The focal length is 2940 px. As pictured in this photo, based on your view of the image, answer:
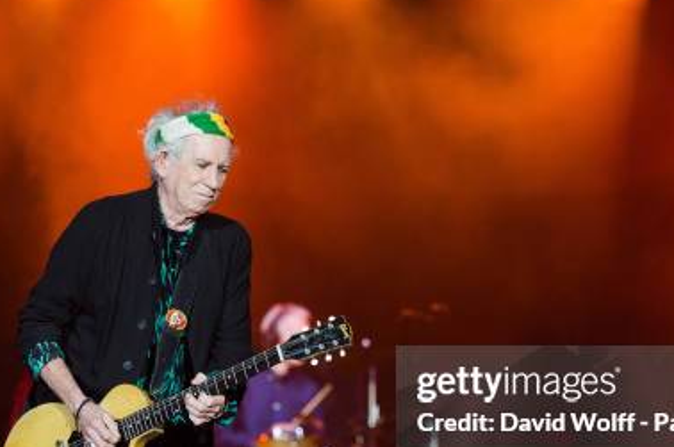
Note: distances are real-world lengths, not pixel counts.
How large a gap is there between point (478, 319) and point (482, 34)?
77.6 inches

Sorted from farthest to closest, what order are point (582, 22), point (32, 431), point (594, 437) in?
point (582, 22), point (594, 437), point (32, 431)

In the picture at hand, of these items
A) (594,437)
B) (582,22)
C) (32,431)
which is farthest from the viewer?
(582,22)

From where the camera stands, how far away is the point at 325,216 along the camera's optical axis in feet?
62.1

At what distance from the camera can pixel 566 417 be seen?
45.7 feet

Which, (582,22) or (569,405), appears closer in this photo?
(569,405)

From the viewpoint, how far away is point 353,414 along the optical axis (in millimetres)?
18765

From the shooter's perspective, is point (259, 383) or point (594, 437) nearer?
point (594, 437)

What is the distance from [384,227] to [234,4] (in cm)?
175

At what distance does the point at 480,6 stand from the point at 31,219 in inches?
123

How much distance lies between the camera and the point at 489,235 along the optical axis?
18.8 metres

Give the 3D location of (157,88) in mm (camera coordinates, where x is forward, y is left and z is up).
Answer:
(18256, 1114, 842)

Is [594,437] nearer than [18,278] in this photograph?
Yes

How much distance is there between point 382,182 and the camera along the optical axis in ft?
61.3

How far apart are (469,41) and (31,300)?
30.6ft

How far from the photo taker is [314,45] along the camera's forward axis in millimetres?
18243

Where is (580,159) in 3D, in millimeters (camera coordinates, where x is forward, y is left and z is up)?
(18408, -1523, 401)

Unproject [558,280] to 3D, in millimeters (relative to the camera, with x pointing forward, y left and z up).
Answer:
(18720, -1414, -363)

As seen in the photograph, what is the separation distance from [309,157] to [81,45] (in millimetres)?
1630

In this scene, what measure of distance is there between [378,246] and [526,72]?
4.94ft

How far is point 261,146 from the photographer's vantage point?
1873 cm

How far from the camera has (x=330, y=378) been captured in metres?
18.8

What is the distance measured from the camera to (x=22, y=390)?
17960 mm
